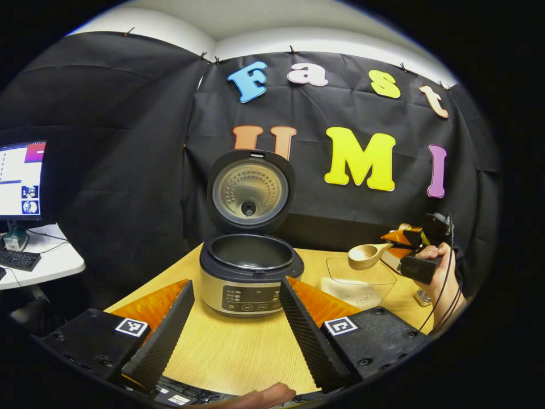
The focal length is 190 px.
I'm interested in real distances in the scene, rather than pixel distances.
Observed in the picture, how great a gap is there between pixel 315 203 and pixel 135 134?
0.907 meters

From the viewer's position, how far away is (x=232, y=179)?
41.3cm

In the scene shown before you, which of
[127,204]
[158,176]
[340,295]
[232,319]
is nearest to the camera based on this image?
[232,319]

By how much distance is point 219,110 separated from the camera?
839 mm

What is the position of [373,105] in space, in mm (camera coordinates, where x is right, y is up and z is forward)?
(504, 511, 624)

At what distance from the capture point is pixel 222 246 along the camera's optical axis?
377 mm

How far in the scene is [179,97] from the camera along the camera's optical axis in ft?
2.439

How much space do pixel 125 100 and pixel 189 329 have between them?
40.37 inches

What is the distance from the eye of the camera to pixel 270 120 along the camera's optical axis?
791 millimetres

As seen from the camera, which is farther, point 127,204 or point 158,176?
point 158,176

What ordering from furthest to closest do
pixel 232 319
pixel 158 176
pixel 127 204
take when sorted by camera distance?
pixel 158 176, pixel 127 204, pixel 232 319

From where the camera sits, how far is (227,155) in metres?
0.377

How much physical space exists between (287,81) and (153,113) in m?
0.723

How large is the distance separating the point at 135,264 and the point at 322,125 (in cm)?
119.9

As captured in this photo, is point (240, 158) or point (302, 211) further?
point (302, 211)

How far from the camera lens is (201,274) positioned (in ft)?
0.933

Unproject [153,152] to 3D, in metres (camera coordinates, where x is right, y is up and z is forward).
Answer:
(-0.568, 0.297, 0.705)

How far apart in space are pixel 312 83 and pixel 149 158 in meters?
0.930

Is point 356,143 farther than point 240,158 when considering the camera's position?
Yes

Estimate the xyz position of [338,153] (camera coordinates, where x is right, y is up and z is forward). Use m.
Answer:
(0.290, 0.242, 0.710)

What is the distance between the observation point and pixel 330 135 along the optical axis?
2.336 feet

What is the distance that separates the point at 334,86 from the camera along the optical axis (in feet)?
2.214

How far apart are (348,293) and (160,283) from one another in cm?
47.8
